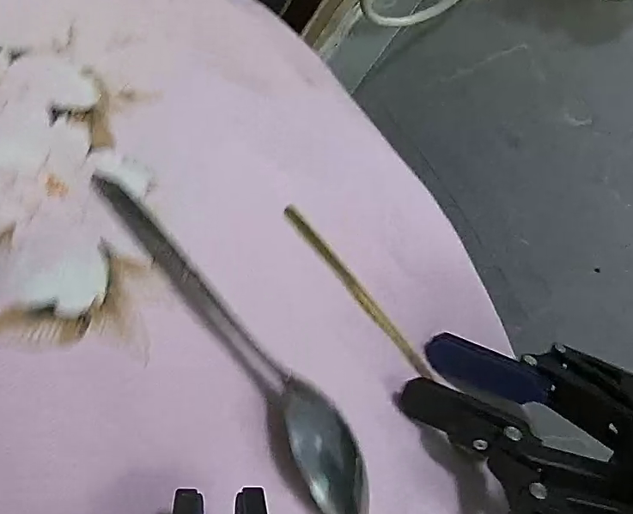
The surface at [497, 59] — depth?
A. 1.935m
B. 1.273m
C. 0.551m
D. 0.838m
D. 0.838m
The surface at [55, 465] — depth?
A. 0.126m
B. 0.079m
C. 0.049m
A. 0.126m
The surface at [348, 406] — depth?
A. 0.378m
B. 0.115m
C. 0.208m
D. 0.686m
C. 0.208m
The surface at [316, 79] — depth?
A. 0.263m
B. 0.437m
B. 0.437m
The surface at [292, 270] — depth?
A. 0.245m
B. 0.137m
A. 0.245m
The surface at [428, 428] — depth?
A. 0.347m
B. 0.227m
B. 0.227m
